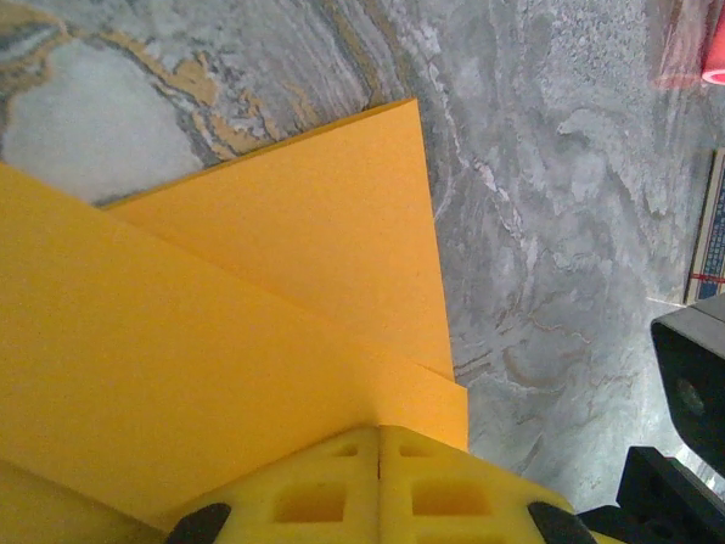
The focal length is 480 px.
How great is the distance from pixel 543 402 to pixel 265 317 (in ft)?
0.38

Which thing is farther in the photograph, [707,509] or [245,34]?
[707,509]

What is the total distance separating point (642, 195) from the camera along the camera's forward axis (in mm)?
183

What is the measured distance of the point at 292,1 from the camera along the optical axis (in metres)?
0.07

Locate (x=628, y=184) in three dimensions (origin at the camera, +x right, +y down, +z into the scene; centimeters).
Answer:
(9.6, -3.2, 16.9)

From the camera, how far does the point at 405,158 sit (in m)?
0.08

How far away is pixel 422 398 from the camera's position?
10.1cm

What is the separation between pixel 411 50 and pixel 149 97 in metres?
0.05

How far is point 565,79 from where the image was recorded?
12.2cm

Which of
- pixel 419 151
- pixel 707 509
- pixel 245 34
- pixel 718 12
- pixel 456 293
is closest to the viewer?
pixel 245 34

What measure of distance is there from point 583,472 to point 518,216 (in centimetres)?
13.9

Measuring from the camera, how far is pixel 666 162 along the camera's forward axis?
0.643 feet

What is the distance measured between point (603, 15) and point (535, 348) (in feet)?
0.31

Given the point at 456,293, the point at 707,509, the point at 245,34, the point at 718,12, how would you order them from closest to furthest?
the point at 245,34
the point at 456,293
the point at 707,509
the point at 718,12

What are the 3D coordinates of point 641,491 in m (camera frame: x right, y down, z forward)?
(0.093, 0.073, 0.156)

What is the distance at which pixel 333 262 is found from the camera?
0.08 m

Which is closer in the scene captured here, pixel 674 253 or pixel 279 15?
pixel 279 15

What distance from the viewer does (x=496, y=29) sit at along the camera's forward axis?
0.10 meters

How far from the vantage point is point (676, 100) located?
0.19 metres

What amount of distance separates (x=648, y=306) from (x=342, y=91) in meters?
0.21

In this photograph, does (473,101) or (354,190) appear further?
(473,101)

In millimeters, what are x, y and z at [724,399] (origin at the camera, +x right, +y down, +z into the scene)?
(84, 30, 108)
